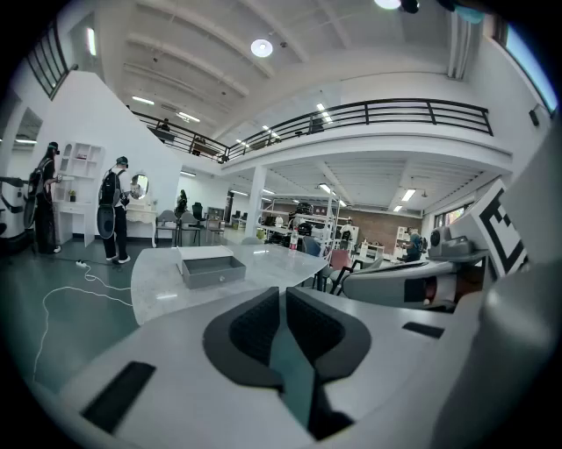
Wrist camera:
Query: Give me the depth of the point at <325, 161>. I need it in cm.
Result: Depth: 318.8 centimeters.
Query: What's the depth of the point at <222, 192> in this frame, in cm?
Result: Estimated at 557.9 centimeters.
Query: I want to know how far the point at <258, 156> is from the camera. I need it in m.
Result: That's 3.324 meters.
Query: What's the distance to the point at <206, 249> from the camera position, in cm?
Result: I'd say 60.4 centimeters.
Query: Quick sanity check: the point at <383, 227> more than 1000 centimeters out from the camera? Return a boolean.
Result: false
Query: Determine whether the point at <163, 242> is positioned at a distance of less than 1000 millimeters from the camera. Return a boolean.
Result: false
